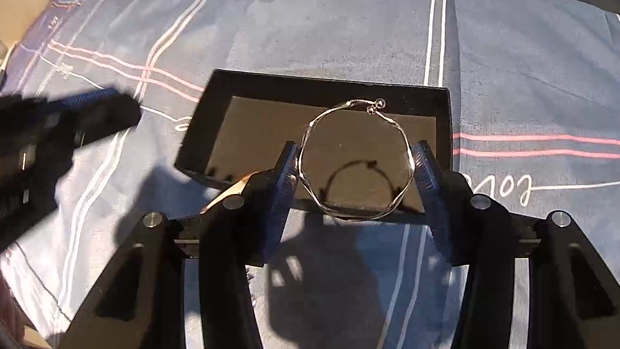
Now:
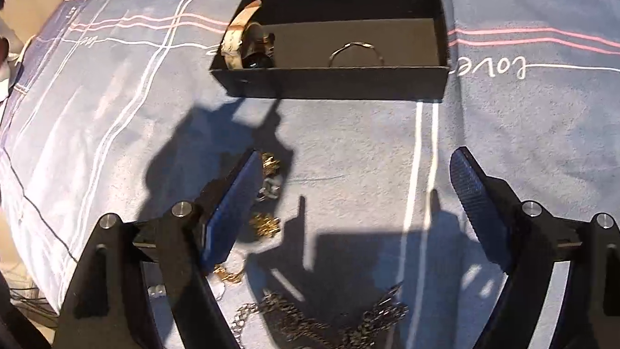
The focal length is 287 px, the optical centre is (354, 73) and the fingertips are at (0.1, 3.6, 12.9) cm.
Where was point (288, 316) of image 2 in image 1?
out of view
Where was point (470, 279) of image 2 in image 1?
out of view
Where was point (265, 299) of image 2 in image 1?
out of view
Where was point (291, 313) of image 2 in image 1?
out of view
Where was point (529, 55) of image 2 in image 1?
[537, 173]
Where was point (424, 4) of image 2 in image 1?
[429, 104]
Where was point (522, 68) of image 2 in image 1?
[527, 191]
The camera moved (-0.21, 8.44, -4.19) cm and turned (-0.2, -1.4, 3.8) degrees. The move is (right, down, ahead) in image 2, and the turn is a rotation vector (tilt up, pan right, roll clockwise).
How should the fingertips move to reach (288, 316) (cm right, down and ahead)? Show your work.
Match in image 1: out of view, so can't triangulate
Depth ≈ 13.1 cm
Right of the camera ≈ -4.2 cm
Down from the camera ≈ 15.6 cm
From the fingertips = (right, down, depth) - fingertips = (-4.2, 15.6, 13.1) - (0.1, 3.6, 12.9) = (-4.3, 12.0, 0.2) cm
Would the fingertips close on that exact spot? no
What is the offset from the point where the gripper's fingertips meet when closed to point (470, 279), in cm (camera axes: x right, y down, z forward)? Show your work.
Match in image 1: out of view, so can't triangulate
Depth ≈ 13.1 cm
Right of the camera ≈ 7.1 cm
Down from the camera ≈ 12.6 cm
From the fingertips = (right, down, depth) - fingertips = (7.1, 12.6, 13.1) - (0.1, 3.6, 12.9) = (7.0, 9.0, 0.2) cm
Would the fingertips close on that exact spot? no
